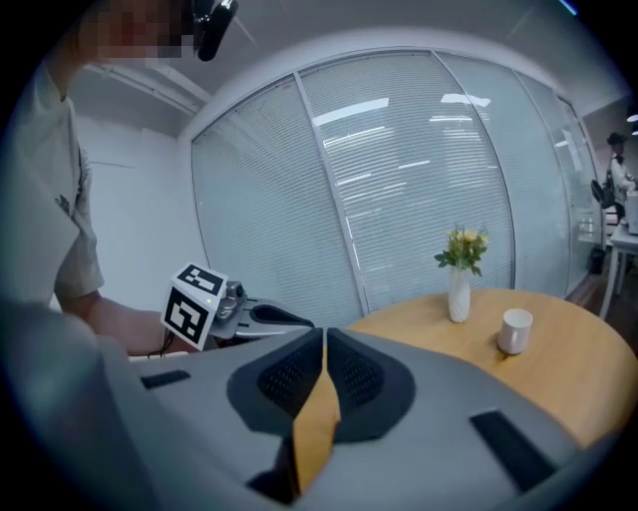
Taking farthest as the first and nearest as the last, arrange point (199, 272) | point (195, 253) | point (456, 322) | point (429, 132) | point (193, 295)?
point (195, 253) → point (429, 132) → point (456, 322) → point (199, 272) → point (193, 295)

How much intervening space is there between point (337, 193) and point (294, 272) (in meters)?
0.52

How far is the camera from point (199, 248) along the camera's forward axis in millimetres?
1009

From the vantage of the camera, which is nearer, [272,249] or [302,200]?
[302,200]

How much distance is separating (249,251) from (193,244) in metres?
0.58

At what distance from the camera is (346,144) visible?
722mm

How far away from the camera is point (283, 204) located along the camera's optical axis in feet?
2.76

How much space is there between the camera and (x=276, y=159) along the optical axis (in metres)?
0.81

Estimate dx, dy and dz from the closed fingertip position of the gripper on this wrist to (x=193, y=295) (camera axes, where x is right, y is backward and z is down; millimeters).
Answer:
(-126, -17, -11)

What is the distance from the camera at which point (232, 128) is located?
0.83m

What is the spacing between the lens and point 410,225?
0.73 metres

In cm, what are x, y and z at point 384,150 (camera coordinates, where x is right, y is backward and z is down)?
(32.9, -68.9, -56.9)

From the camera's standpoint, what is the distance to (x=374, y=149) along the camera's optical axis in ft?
2.29

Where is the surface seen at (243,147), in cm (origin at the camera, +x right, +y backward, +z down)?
(-55.5, -84.0, -74.6)

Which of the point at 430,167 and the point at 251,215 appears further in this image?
the point at 251,215

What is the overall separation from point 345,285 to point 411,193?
0.63 meters

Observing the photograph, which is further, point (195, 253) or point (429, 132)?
point (195, 253)

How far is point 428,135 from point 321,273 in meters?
1.03

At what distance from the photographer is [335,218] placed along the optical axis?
0.80 metres

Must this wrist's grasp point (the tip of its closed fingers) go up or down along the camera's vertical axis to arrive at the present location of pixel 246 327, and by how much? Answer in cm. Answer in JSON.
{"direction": "down", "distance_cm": 3.6}

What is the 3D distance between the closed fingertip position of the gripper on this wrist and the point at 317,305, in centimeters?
82.9

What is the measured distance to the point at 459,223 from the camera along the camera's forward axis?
26.10 inches

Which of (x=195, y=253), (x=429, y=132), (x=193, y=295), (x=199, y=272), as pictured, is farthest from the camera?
(x=195, y=253)

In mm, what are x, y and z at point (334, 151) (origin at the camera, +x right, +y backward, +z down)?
(60, -742, -579)

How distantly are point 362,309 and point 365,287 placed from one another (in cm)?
13.5

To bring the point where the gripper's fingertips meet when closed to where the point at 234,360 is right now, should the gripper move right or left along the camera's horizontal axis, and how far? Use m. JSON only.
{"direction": "left", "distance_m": 0.032}

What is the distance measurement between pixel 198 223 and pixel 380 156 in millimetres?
1385
